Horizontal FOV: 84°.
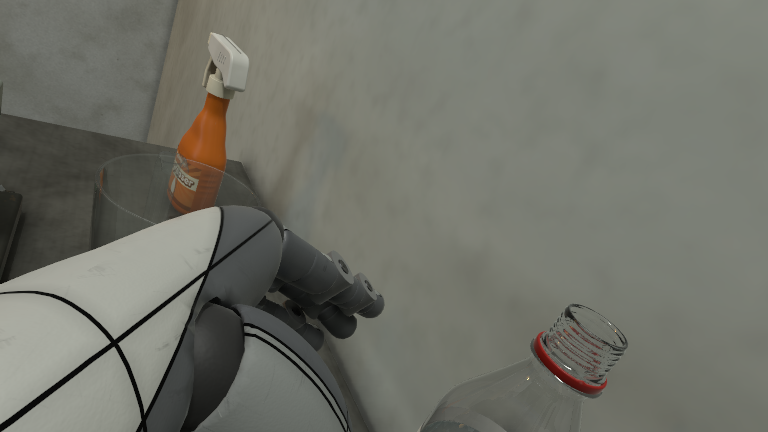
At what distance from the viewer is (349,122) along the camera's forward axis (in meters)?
0.507

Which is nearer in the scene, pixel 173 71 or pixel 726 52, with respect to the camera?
pixel 726 52

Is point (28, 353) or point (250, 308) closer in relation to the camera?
point (28, 353)

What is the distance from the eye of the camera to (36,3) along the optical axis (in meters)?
1.553

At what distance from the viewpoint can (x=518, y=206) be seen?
30.2 centimetres

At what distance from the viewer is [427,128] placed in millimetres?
392

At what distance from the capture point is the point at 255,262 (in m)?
0.107

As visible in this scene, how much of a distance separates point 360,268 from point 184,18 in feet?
4.998

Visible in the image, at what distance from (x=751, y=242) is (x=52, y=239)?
1.828ft

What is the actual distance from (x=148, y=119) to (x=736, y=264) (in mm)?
2162

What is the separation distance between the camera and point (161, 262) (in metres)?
0.080

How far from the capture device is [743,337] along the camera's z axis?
196 millimetres

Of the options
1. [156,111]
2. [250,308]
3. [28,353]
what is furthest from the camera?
[156,111]

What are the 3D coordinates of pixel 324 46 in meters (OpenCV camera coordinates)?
(-0.082, -0.232, 0.588)

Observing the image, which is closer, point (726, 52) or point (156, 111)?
point (726, 52)

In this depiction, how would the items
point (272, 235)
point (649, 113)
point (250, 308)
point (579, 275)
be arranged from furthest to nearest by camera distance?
point (579, 275), point (649, 113), point (272, 235), point (250, 308)

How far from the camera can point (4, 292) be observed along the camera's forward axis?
0.208 feet

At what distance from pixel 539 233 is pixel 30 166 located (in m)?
0.588

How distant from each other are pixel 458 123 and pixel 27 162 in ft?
1.727

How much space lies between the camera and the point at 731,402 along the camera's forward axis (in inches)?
7.72

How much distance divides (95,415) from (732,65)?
0.918 ft

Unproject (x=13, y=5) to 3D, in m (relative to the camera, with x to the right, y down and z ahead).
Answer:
(-1.319, -0.749, 1.529)

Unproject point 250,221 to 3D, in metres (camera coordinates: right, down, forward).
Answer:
(-0.037, 0.002, 0.118)
